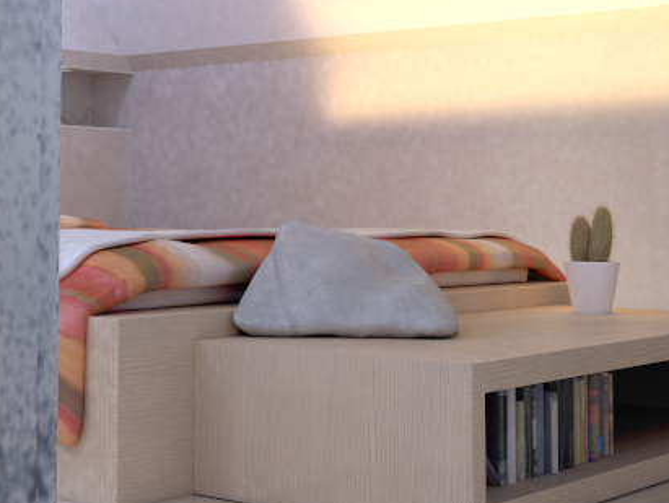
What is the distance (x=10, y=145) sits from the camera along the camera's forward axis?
1129 millimetres

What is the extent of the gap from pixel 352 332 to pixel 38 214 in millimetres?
1857

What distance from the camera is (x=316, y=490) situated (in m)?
2.74

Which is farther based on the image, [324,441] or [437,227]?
[437,227]

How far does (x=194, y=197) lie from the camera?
6783 mm

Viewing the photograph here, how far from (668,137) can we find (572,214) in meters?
0.48

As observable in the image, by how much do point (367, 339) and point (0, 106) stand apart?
1.90 metres

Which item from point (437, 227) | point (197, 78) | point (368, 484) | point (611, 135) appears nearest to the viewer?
point (368, 484)

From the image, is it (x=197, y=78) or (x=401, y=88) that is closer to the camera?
(x=401, y=88)

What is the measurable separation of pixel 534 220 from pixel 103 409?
3.22m

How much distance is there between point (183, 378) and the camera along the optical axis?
289 centimetres

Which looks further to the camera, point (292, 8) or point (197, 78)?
point (197, 78)

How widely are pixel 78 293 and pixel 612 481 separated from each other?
1114 mm

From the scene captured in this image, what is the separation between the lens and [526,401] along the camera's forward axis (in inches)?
112

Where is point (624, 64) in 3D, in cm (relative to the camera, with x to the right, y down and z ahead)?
(108, -70, 547)

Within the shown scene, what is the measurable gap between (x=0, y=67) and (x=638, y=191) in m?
4.56

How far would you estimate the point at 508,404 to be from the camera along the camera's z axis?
278 centimetres

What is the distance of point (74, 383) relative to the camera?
278 cm

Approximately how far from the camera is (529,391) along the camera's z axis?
2849 mm

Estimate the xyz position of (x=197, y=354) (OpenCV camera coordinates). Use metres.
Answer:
(-0.27, 0.20, 2.91)

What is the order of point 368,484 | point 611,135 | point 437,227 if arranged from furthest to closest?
point 437,227 → point 611,135 → point 368,484

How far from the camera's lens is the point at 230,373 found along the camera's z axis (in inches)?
112

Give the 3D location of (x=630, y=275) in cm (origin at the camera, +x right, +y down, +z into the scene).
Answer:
(109, 8, 549)
